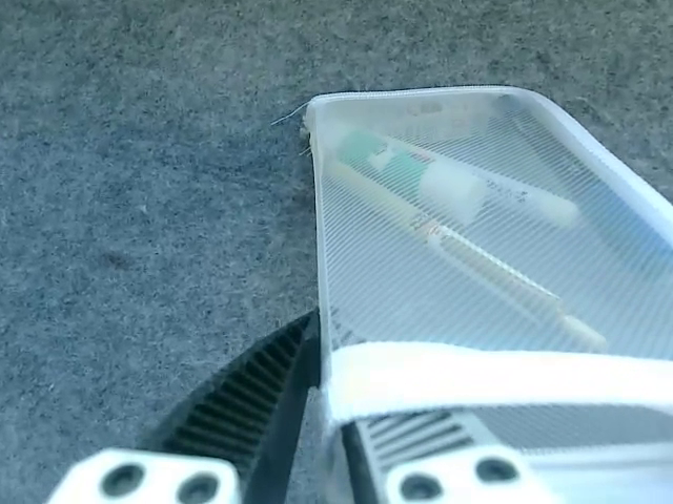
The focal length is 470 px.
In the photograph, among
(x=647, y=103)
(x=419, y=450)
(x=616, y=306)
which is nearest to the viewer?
(x=419, y=450)

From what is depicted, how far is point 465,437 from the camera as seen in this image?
83 mm

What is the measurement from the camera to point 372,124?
279 mm

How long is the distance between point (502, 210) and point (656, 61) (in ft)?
0.535

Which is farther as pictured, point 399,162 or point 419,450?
point 399,162

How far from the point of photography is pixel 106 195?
0.964 ft

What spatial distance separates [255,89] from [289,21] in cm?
5.3

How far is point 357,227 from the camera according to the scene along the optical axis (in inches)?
9.50

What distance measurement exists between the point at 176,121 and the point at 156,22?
0.243ft

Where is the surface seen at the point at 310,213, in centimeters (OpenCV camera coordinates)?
(-1.7, -2.1, 28.7)

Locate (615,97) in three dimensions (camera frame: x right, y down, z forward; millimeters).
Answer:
(173, -94, 296)

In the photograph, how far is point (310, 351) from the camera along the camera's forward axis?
0.119 m

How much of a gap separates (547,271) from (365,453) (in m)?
0.180

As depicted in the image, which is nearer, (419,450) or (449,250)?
(419,450)

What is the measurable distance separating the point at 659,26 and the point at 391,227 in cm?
23.0

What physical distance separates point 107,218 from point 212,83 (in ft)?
0.356

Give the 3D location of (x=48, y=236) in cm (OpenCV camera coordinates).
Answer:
(-17.7, -0.7, 29.1)

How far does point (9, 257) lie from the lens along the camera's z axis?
0.288 m

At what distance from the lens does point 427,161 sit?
0.841 ft

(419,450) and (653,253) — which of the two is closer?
(419,450)

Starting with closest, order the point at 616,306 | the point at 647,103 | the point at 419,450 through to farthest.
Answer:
the point at 419,450 → the point at 616,306 → the point at 647,103

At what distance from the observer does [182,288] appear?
0.924 feet

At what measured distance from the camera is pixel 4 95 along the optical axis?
31.0cm
